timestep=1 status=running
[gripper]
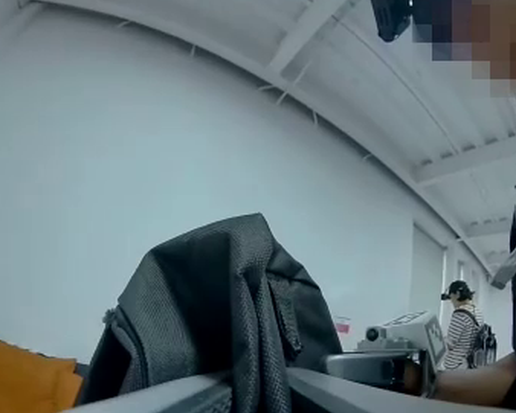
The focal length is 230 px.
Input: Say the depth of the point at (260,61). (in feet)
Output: 4.9 feet
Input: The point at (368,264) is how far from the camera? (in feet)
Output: 5.8 feet
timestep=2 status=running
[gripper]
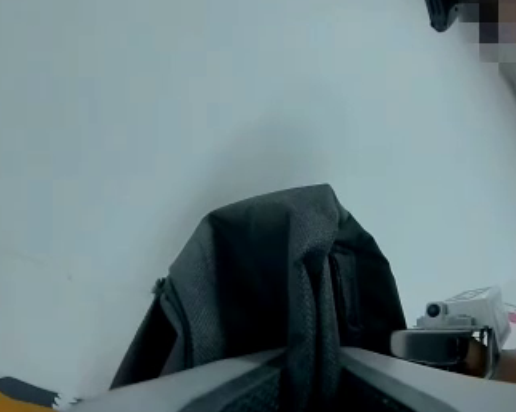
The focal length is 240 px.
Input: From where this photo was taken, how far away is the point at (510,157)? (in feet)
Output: 3.4 feet
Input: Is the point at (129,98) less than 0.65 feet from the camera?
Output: nope
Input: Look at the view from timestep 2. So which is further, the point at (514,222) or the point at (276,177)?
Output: the point at (514,222)
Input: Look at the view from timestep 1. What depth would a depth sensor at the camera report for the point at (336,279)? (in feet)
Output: 5.1 feet
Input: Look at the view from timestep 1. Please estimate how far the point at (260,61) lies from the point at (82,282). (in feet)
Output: 5.5 feet
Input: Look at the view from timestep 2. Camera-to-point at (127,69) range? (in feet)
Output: 1.5 feet
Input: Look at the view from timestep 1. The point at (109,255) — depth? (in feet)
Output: 3.2 feet
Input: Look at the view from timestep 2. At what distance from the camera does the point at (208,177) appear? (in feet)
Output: 1.6 feet
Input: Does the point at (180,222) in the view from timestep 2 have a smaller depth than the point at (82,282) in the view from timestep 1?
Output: yep
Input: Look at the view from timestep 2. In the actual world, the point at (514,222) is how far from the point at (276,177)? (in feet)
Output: 5.7 feet
